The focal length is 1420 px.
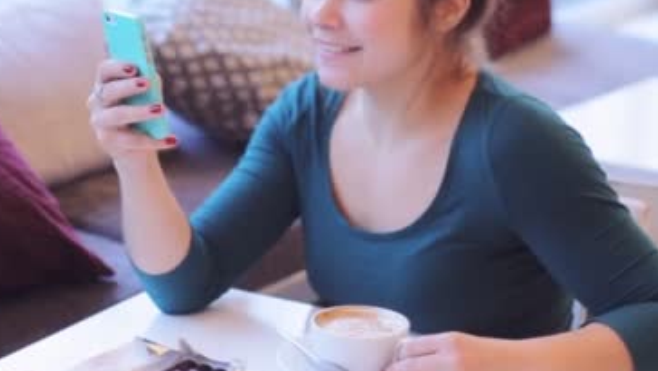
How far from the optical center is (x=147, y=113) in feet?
4.42

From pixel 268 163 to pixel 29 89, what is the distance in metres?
0.83

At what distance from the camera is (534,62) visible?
12.2ft

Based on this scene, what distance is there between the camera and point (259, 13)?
2813 mm

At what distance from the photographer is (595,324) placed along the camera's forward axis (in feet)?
4.55

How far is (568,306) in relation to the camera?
1633 mm

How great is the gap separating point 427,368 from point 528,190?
11.2 inches

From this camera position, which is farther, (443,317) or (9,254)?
(9,254)

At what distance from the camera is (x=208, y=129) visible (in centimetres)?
269

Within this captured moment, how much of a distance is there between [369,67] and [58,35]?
1.09m

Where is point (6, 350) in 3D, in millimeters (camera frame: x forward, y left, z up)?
(1808, 413, -211)

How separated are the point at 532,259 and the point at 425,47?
0.27m

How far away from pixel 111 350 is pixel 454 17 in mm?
575

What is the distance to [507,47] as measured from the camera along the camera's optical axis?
3723mm

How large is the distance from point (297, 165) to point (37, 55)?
895mm

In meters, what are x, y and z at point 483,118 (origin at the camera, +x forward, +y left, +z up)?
(1.54, -0.17, 0.07)

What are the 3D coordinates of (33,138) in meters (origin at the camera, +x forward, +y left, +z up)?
(2.37, 0.50, 0.08)

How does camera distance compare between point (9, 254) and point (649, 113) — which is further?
point (649, 113)

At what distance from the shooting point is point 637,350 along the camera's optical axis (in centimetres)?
135

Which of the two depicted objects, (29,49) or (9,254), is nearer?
(9,254)

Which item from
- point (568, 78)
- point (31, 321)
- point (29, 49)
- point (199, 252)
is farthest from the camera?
point (568, 78)

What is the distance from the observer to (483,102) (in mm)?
1558

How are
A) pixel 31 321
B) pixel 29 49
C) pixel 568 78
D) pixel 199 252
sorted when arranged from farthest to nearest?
pixel 568 78, pixel 29 49, pixel 31 321, pixel 199 252
